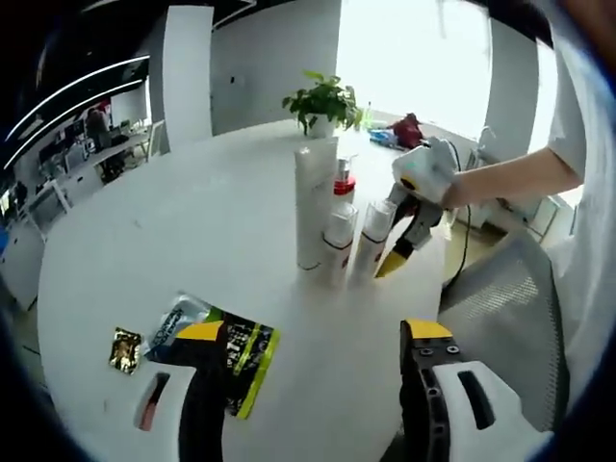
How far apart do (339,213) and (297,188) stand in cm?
5.0

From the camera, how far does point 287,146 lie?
2.630 ft

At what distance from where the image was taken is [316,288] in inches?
10.73

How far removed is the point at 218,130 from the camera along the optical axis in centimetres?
317.2

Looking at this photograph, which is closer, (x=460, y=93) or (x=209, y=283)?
(x=209, y=283)

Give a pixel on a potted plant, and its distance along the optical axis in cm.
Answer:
(325,101), 79.8 cm

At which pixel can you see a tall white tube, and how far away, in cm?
(313, 202), 19.9 cm

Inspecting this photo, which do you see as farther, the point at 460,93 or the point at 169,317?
the point at 460,93

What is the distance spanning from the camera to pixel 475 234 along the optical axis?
5.560 ft

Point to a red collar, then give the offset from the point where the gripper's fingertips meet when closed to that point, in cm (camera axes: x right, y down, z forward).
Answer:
[344, 186], offset (4.0, -10.2, 11.1)

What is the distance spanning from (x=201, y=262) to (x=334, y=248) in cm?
21.7

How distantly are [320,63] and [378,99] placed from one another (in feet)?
2.873

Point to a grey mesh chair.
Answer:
[510, 308]

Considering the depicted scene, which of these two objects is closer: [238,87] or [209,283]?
[209,283]

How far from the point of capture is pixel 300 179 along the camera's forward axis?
180 millimetres

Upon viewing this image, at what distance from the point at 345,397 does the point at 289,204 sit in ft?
1.222

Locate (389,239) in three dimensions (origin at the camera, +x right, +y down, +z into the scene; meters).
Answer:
(0.145, 0.017, 0.363)

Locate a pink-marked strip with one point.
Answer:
[151, 399]

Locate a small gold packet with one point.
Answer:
(125, 348)

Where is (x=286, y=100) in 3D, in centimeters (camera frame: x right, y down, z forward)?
(-12.7, -63.6, 84.8)

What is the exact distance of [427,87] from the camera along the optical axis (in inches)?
59.86

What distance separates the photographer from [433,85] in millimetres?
1469

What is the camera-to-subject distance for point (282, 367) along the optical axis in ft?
0.601
